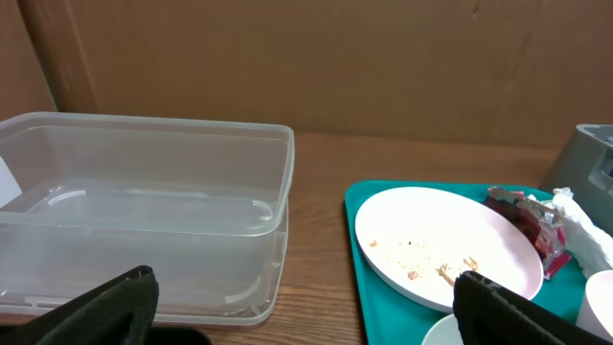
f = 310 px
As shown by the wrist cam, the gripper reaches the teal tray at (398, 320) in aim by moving down.
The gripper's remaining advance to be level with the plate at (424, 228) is twenty-three centimetres.
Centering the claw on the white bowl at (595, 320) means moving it twenty-one centimetres right and twelve centimetres down.
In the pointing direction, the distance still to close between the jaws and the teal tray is eleven centimetres.
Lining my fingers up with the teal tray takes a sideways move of eight centimetres right.
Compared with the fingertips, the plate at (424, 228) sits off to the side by fourteen centimetres right.
